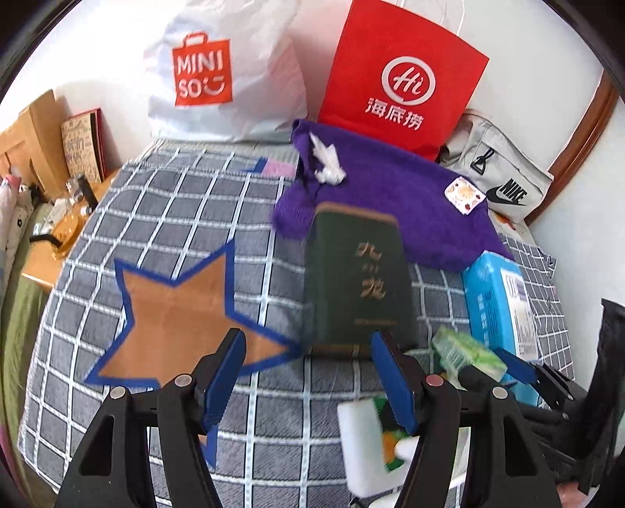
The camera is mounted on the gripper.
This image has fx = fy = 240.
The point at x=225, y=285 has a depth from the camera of 20.5cm.
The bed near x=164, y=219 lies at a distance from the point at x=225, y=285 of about 11.1cm.
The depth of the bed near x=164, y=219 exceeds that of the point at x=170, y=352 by 6.1cm.
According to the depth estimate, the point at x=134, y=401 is 6.1cm from the camera.
